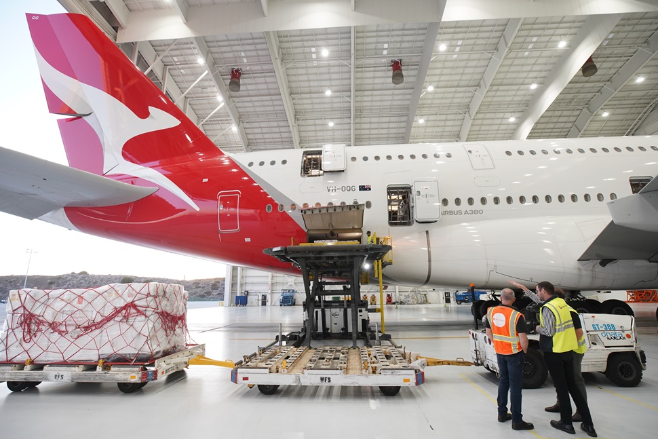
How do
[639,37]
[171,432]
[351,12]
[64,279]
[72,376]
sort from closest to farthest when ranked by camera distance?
[171,432] < [72,376] < [351,12] < [639,37] < [64,279]

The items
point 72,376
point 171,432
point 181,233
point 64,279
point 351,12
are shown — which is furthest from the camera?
point 64,279

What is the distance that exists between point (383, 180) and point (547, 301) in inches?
240

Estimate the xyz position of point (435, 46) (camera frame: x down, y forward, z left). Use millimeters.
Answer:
(-8455, 16386, -5186)

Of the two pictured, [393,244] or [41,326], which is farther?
[393,244]

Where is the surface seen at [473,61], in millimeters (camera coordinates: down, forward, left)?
(-8261, 17548, -7534)

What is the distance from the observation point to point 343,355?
16.8 ft

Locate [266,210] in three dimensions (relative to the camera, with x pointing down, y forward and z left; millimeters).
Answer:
(-253, 8922, 1681)

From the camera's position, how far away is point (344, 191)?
9176 mm

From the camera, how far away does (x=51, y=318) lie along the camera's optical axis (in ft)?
15.5

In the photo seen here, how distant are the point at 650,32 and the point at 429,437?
905 inches

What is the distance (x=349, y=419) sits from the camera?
135 inches

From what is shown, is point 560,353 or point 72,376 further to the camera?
point 72,376

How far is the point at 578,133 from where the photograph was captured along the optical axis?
22610 mm

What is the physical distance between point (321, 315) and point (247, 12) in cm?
1306

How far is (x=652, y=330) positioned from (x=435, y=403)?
998 centimetres

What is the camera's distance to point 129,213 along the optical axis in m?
8.64

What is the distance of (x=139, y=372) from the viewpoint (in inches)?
168

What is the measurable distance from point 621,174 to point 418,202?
222 inches

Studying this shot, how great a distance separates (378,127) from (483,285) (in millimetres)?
15657

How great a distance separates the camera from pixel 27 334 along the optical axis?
15.4 feet

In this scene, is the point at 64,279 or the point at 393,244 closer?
the point at 393,244

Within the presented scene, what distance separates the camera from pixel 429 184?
9.09 metres
